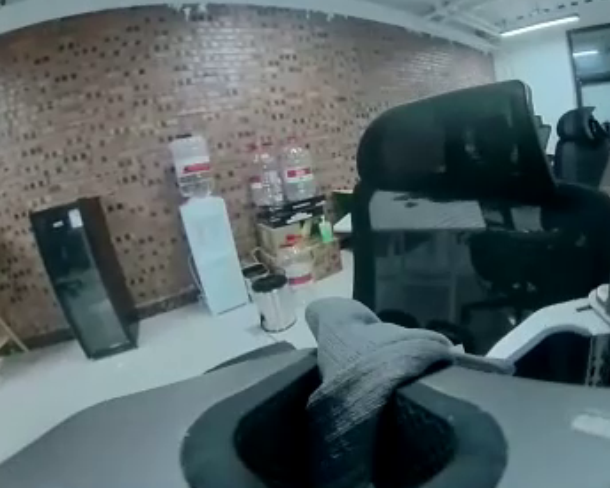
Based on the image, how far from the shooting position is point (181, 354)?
1.65 m

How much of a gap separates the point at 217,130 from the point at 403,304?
79.13 inches

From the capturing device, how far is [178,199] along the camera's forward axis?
201.0 centimetres

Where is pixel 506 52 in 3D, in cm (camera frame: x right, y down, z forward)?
(353.3, -328.0, 320.3)

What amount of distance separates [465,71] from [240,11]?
3.49 m

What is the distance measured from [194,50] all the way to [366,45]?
182.3cm

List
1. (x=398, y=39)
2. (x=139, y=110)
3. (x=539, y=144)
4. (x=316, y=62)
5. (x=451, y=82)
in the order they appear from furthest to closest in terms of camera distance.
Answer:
(x=451, y=82)
(x=398, y=39)
(x=316, y=62)
(x=139, y=110)
(x=539, y=144)

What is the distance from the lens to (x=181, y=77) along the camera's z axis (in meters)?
1.76

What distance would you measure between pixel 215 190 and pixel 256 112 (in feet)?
2.46

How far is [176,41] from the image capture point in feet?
5.41

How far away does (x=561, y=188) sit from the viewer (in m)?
0.24

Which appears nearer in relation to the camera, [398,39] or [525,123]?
[525,123]

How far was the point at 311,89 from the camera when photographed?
2256 millimetres

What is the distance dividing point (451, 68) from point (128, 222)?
4.40 m

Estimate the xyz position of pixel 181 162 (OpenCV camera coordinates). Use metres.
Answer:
(-0.850, -0.536, 1.698)

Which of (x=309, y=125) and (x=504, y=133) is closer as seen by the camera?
(x=504, y=133)

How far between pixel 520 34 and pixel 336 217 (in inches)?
182.48

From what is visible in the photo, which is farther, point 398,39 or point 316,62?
point 398,39

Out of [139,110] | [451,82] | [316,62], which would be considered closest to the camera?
[139,110]

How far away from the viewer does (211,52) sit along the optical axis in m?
1.79

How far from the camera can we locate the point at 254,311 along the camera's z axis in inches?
79.09

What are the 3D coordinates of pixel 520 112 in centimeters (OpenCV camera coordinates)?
(26.2, -15.3, 24.1)

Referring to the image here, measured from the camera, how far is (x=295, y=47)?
2.07 meters
